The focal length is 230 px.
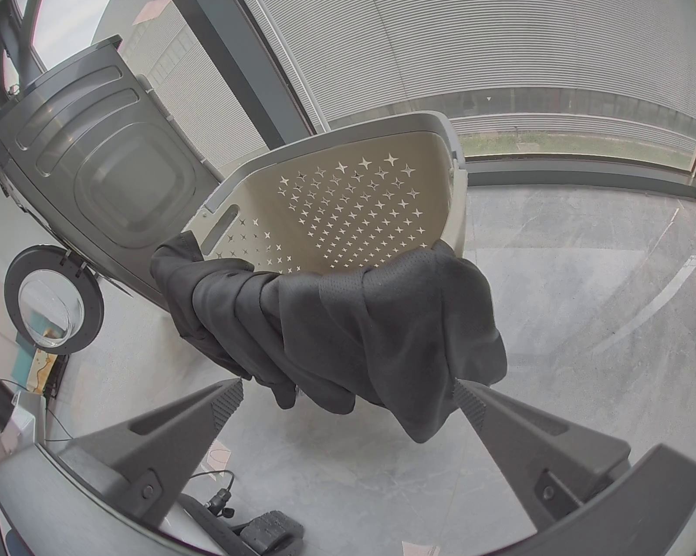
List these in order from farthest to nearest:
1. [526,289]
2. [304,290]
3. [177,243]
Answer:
[526,289]
[177,243]
[304,290]

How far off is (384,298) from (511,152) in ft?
2.522

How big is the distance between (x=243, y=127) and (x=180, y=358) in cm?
88.5

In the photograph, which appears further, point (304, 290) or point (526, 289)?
point (526, 289)

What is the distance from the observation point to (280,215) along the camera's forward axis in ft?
1.480

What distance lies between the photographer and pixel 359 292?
0.115m

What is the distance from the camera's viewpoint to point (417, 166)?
0.965 feet

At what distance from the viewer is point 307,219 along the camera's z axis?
0.460m

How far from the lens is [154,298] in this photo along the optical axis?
1.460ft

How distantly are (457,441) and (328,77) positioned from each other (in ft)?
3.004

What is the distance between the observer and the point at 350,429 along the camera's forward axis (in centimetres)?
39.1

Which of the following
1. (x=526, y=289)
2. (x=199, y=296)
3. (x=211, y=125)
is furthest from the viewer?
(x=211, y=125)

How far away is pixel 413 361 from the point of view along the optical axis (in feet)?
0.413

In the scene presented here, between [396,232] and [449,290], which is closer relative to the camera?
[449,290]

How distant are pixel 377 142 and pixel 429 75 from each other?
416 millimetres

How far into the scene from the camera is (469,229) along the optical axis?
0.546 metres

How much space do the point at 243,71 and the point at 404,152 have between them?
50.1 cm

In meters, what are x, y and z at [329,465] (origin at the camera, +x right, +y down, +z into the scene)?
(-0.033, 0.360, 0.361)

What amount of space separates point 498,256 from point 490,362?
411 mm

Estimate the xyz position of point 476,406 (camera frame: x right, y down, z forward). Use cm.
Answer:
(5.5, 5.5, 8.2)

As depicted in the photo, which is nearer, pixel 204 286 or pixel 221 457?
pixel 204 286

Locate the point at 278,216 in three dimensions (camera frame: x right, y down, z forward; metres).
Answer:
(-0.145, -0.128, 0.451)

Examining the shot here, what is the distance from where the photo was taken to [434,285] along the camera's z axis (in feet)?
0.344
